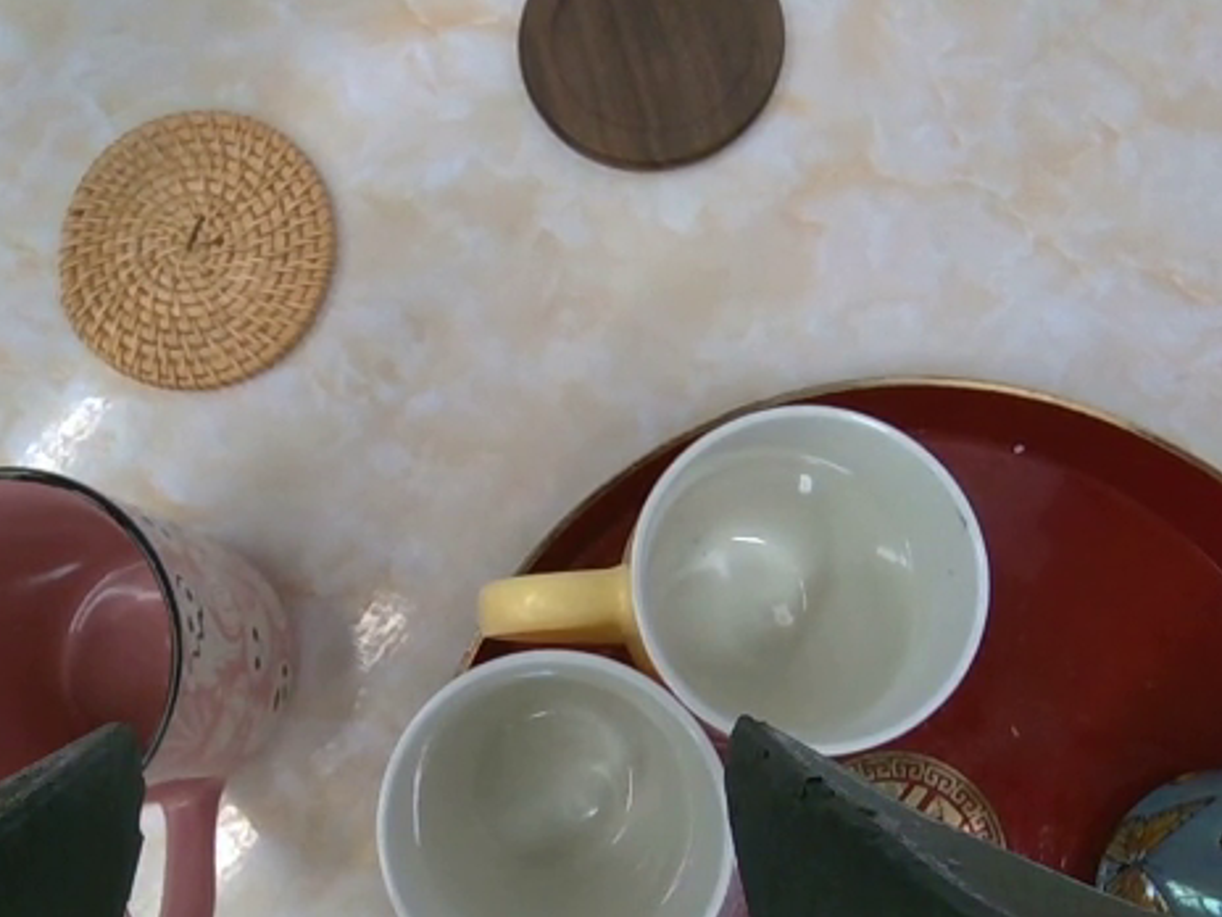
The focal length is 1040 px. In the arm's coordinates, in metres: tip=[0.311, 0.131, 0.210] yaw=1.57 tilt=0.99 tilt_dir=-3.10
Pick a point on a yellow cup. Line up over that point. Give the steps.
Yellow cup: pixel (809, 578)
Spot straight below the gripper: (468, 741)
Offset right in the picture ≈ 0.103 m
Offset up in the picture ≈ 0.050 m
Picture right, in the arm's axes = (cos(yaw), sin(yaw)) = (cos(1.57), sin(1.57)) = (0.001, 1.000)
Picture up, in the arm's axes = (-sin(yaw), cos(yaw)) = (-1.000, 0.001)
Move = offset right * picture right + offset up * picture up = 0.103 * (0.001, 1.000) + 0.050 * (-1.000, 0.001) = (-0.050, 0.103) m
Goal = tip + move = (0.311, 0.131) + (-0.050, 0.103) = (0.261, 0.234) m
Distance to move = sqrt((-0.050)^2 + 0.103^2) = 0.114 m
Already lined up (within 0.02 m)? 0.114 >= 0.02, so no
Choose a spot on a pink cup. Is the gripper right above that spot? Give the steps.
Pink cup: pixel (554, 828)
Spot straight below the gripper: (468, 741)
Offset right in the picture ≈ 0.023 m
Offset up in the picture ≈ -0.026 m
Picture right, in the arm's axes = (cos(yaw), sin(yaw)) = (cos(1.57), sin(1.57)) = (0.001, 1.000)
Picture up, in the arm's axes = (-sin(yaw), cos(yaw)) = (-1.000, 0.001)
Move = offset right * picture right + offset up * picture up = 0.023 * (0.001, 1.000) + (-0.026) * (-1.000, 0.001) = (0.026, 0.023) m
Goal = tip + move = (0.311, 0.131) + (0.026, 0.023) = (0.337, 0.154) m
Distance to move = sqrt(0.026^2 + 0.023^2) = 0.035 m
Lined up (within 0.02 m)? 0.035 >= 0.02, so no
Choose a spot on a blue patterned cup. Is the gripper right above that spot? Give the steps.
Blue patterned cup: pixel (1215, 852)
Spot straight below the gripper: (468, 741)
Offset right in the picture ≈ 0.197 m
Offset up in the picture ≈ -0.028 m
Picture right, in the arm's axes = (cos(yaw), sin(yaw)) = (cos(1.57), sin(1.57)) = (0.001, 1.000)
Picture up, in the arm's axes = (-sin(yaw), cos(yaw)) = (-1.000, 0.001)
Move = offset right * picture right + offset up * picture up = 0.197 * (0.001, 1.000) + (-0.028) * (-1.000, 0.001) = (0.028, 0.197) m
Goal = tip + move = (0.311, 0.131) + (0.028, 0.197) = (0.339, 0.328) m
Distance to move = sqrt(0.028^2 + 0.197^2) = 0.199 m
Lined up (within 0.02 m)? 0.199 >= 0.02, so no
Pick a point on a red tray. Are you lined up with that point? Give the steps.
Red tray: pixel (1096, 628)
Spot straight below the gripper: (468, 741)
Offset right in the picture ≈ 0.198 m
Offset up in the picture ≈ 0.036 m
Picture right, in the arm's axes = (cos(yaw), sin(yaw)) = (cos(1.57), sin(1.57)) = (0.001, 1.000)
Picture up, in the arm's axes = (-sin(yaw), cos(yaw)) = (-1.000, 0.001)
Move = offset right * picture right + offset up * picture up = 0.198 * (0.001, 1.000) + 0.036 * (-1.000, 0.001) = (-0.036, 0.198) m
Goal = tip + move = (0.311, 0.131) + (-0.036, 0.198) = (0.275, 0.329) m
Distance to move = sqrt((-0.036)^2 + 0.198^2) = 0.201 m
Lined up (within 0.02 m)? 0.201 >= 0.02, so no
